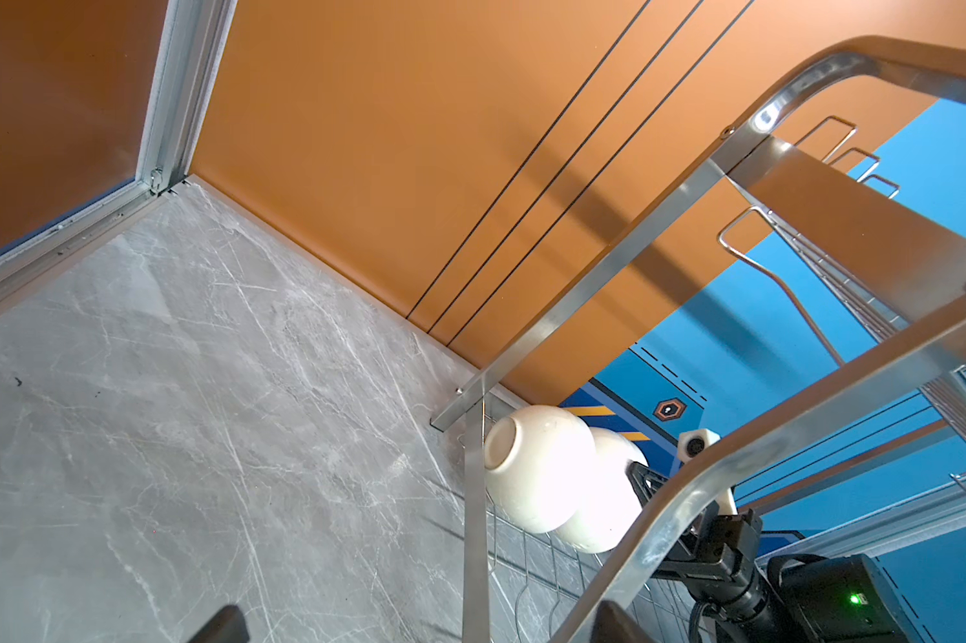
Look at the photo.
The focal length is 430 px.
> Looking at this photo, what's the depth of the cream-white bowl at pixel [537, 447]?
A: 1151 millimetres
B: 658 millimetres
C: 376 millimetres
D: 215 millimetres
C: 376 millimetres
> Determine whether the cream-white bowl at pixel [537, 447] is narrower than 140 millimetres.
A: No
B: Yes
B: Yes
